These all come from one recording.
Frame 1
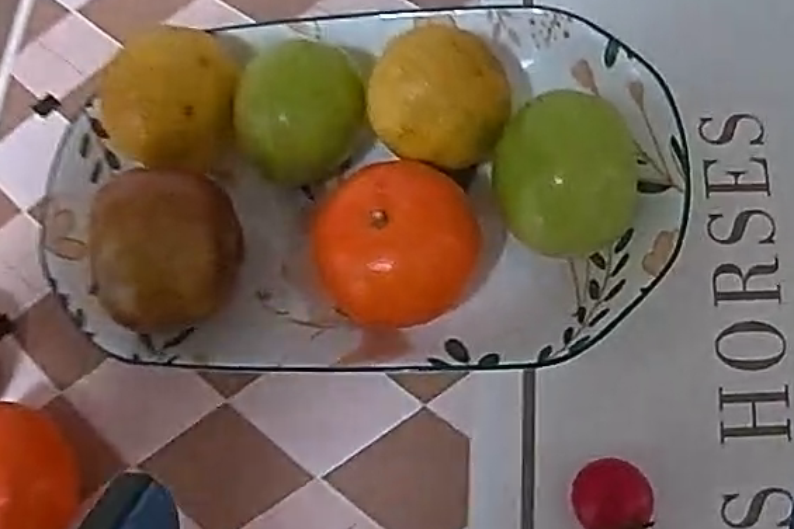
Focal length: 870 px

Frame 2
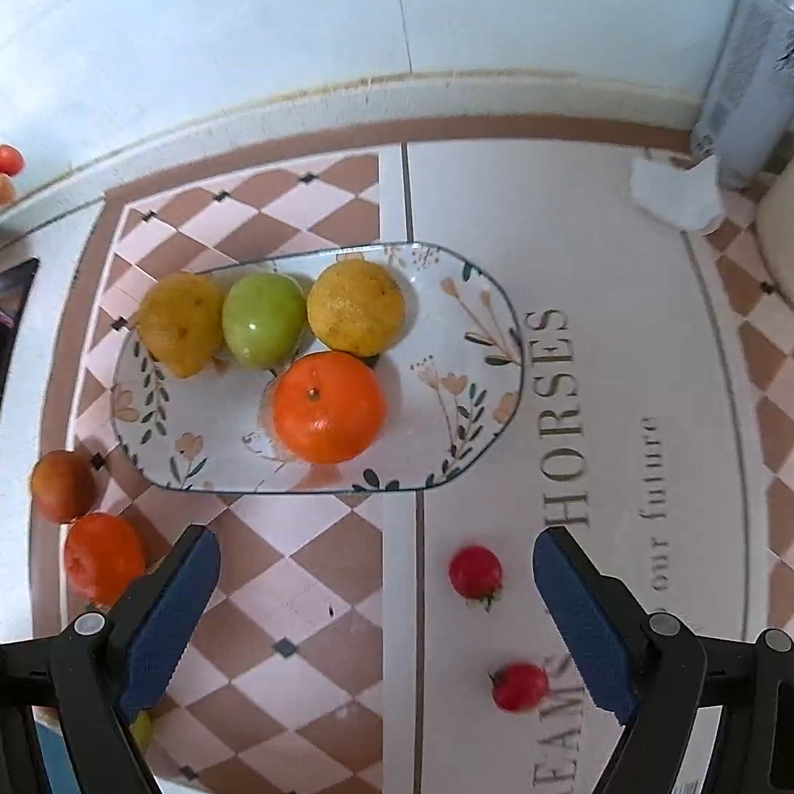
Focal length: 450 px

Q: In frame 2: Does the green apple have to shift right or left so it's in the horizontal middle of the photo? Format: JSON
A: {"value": "right"}
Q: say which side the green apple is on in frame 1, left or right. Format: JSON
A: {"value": "right"}
